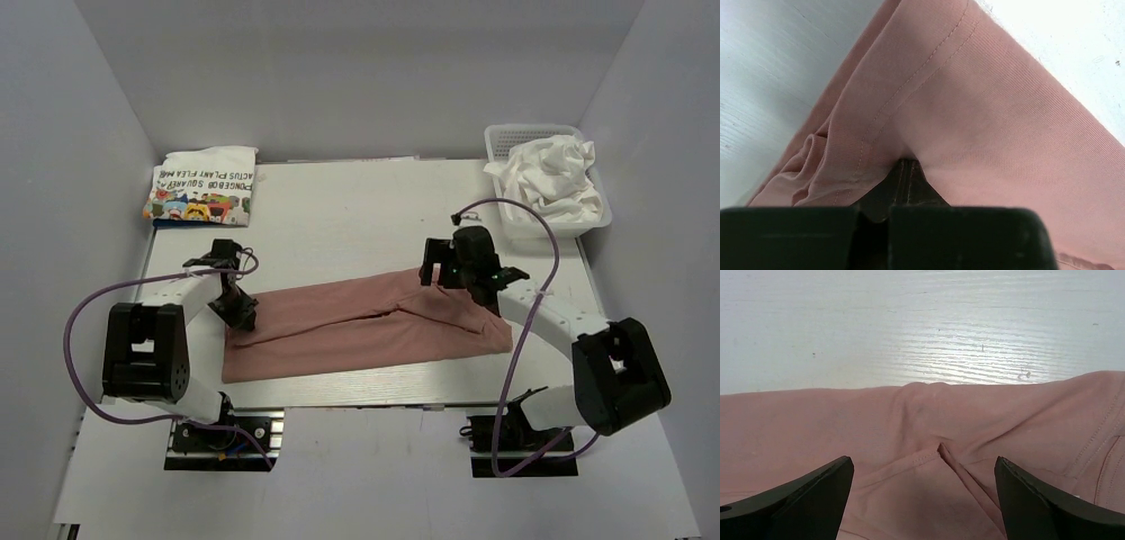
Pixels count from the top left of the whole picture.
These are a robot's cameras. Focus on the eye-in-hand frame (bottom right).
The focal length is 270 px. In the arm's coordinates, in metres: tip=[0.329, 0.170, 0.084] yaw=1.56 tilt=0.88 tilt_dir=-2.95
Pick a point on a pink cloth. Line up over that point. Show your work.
Pink cloth: at (819, 423)
Spot straight below the gripper: (947, 451)
Offset right in the picture ≈ -0.119 m
Offset up in the picture ≈ 0.023 m
Picture right, in the arm's axes = (cos(yaw), sin(yaw)) = (cos(1.56), sin(1.56)) = (0.011, 1.000)
Picture up, in the arm's axes = (-sin(yaw), cos(yaw)) = (-1.000, 0.011)
Move = offset right · picture right + offset up · picture up = -0.119 · (0.011, 1.000) + 0.023 · (-1.000, 0.011) = (-0.024, -0.119) m
Target = tip + move = (0.329, 0.170) + (-0.024, -0.119) = (0.305, 0.051) m
Length of the move = √((-0.024)² + (-0.119)²) = 0.121 m
Lined up to begin with (within 0.02 m)? 0.121 ≥ 0.02, so no
